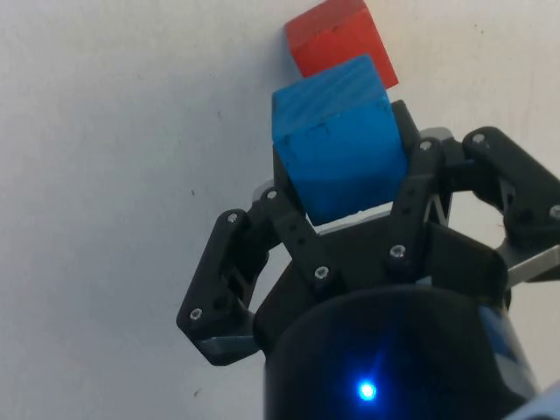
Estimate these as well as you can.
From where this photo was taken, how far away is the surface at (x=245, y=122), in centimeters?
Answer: 38.2 centimeters
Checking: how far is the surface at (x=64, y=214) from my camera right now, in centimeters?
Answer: 42.4 centimeters
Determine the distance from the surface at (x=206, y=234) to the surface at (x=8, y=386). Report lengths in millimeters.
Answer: 286 millimeters
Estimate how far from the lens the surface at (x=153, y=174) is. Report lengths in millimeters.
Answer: 405 millimeters
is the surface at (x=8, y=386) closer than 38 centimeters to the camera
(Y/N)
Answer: N
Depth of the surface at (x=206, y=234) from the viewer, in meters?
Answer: 0.440 meters
